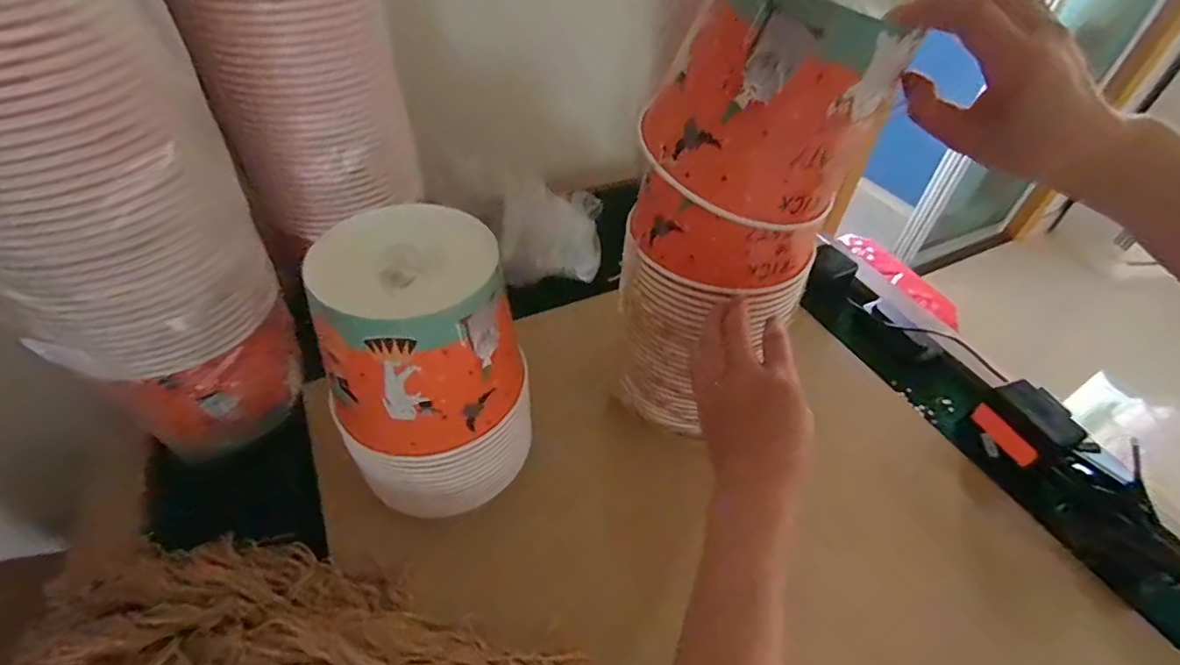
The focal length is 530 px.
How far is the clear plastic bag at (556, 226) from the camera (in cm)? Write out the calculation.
Endpoints: (528, 179), (528, 284)
Physical size ≈ 13.1 cm
Apparent size = 284 - 179 = 105 px
Depth = focal length × physical size / apparent size = 530 × 13.1 / 105 = 66.1 cm
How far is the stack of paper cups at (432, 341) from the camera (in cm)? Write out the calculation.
Endpoints: (387, 205), (461, 513)
Physical size ≈ 25.9 cm
Apparent size = √((461 - 387)² + (513 - 205)²) = 317 px
Depth = focal length × physical size / apparent size = 530 × 25.9 / 317 = 43.3 cm
